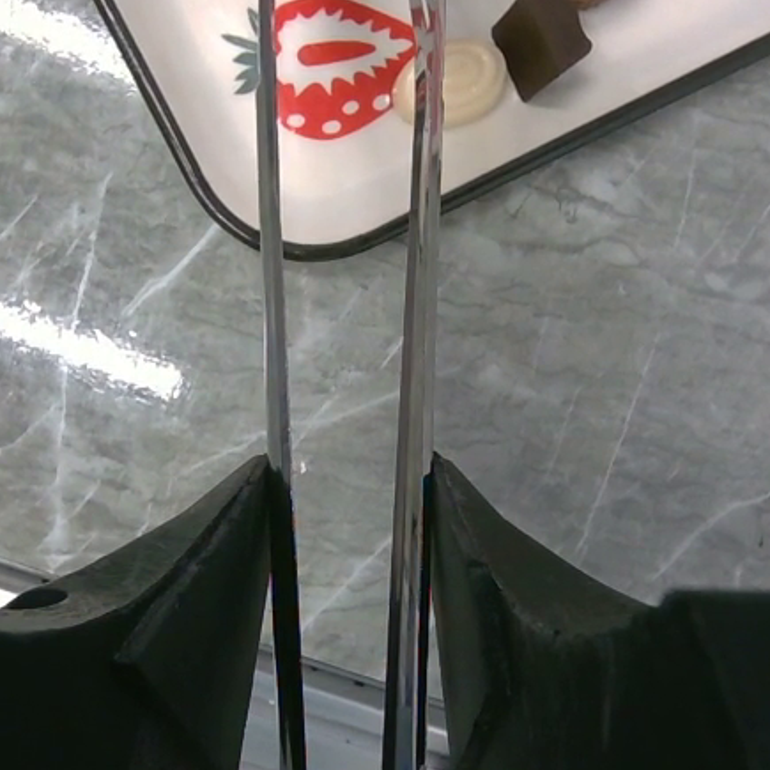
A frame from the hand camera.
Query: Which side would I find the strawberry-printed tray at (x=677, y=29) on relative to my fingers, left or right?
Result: The strawberry-printed tray at (x=677, y=29)? right.
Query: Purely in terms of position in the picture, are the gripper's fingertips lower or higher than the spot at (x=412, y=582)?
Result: In the picture, the gripper's fingertips appear higher than the spot at (x=412, y=582).
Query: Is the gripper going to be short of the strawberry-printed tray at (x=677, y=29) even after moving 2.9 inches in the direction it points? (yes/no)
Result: Yes.
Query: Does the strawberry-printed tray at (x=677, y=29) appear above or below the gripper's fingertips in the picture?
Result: The strawberry-printed tray at (x=677, y=29) appears above the gripper's fingertips in the picture.
